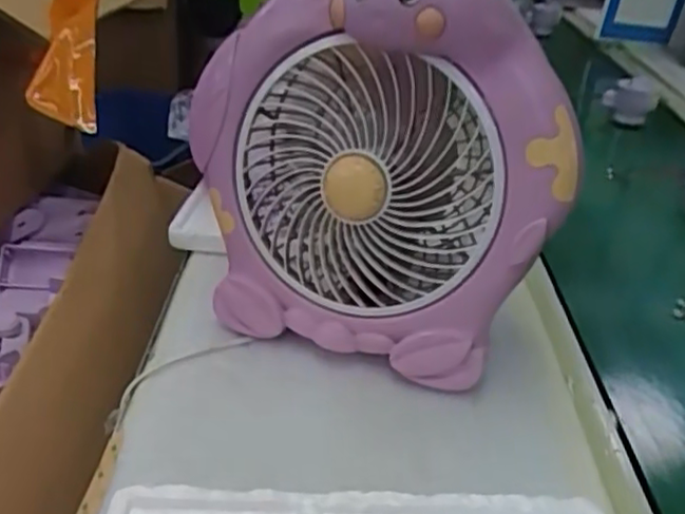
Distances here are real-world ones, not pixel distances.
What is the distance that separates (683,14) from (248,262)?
1329 millimetres

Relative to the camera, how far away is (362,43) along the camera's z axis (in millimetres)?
479

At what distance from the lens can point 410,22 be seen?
453 mm

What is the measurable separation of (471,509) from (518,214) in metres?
0.183

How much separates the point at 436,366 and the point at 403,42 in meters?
0.211

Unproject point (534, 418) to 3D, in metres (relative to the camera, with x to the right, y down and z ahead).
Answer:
(0.130, 0.111, 0.492)

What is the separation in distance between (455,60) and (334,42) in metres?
0.078

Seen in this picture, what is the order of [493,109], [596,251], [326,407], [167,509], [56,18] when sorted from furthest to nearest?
[596,251], [56,18], [326,407], [493,109], [167,509]

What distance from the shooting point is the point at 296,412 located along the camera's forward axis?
510 mm

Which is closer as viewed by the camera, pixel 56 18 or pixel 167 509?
pixel 167 509

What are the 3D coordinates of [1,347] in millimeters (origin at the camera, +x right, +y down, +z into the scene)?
(-314, 83, 632)

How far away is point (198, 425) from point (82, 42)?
335mm

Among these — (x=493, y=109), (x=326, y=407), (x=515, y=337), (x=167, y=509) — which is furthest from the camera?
(x=515, y=337)

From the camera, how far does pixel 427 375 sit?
0.506 meters

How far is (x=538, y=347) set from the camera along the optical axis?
55.2cm

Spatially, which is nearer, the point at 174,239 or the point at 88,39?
the point at 88,39

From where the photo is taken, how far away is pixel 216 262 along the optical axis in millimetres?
668

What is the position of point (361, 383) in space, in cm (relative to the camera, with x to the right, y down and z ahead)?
(1.3, 9.3, 51.6)

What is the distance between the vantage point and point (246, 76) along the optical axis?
21.24 inches

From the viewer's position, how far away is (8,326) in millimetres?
651

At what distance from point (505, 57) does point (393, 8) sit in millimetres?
72

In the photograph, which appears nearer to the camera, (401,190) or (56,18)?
(401,190)

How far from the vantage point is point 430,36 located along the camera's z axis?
0.458m
